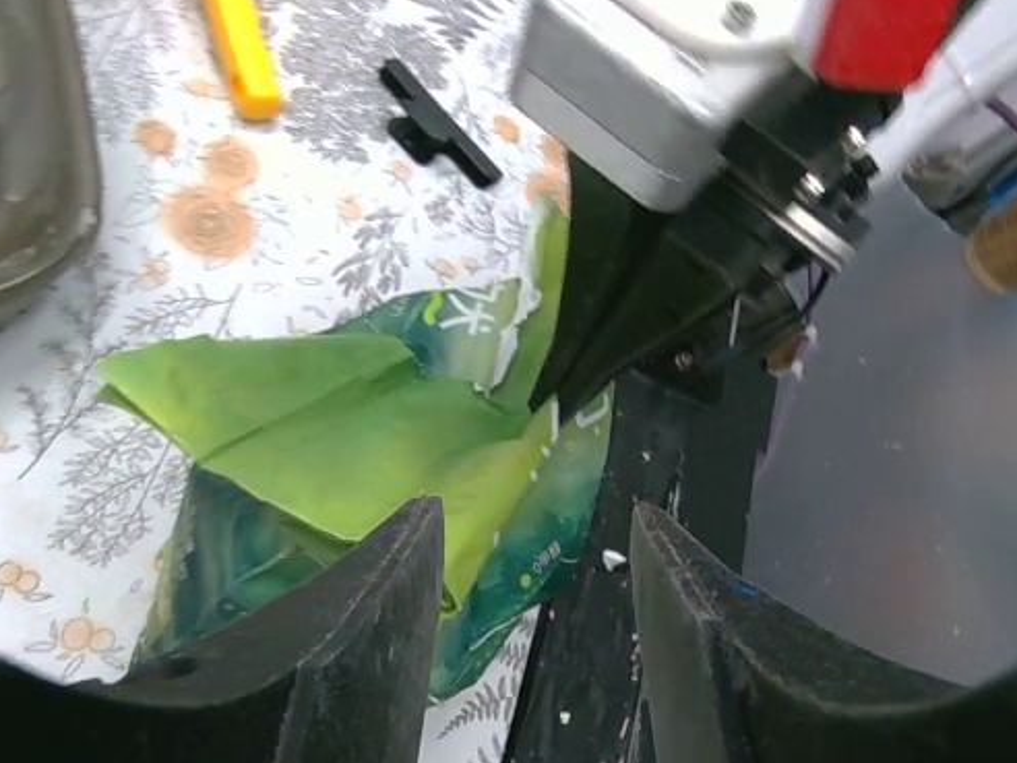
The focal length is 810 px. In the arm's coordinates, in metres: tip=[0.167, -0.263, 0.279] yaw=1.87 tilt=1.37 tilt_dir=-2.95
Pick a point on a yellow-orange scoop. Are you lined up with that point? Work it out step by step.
Yellow-orange scoop: pixel (251, 63)
Where the gripper would land if lowered vertically: (278, 697)
Error right in the image ≈ -0.071 m
Error up in the image ≈ 0.324 m
Image right, in the arm's axes = (cos(yaw), sin(yaw)) = (cos(1.87), sin(1.87)) = (-0.295, 0.956)
Image up, in the arm's axes = (-sin(yaw), cos(yaw)) = (-0.956, -0.295)
Move = error right × image right + error up × image up = -0.071 × (-0.295, 0.956) + 0.324 × (-0.956, -0.295) = (-0.289, -0.163) m
Goal = tip + move = (0.167, -0.263) + (-0.289, -0.163) = (-0.122, -0.426) m
Length of the move = √((-0.289)² + (-0.163)²) = 0.332 m
Lined up (within 0.02 m)? 0.332 ≥ 0.02, so no
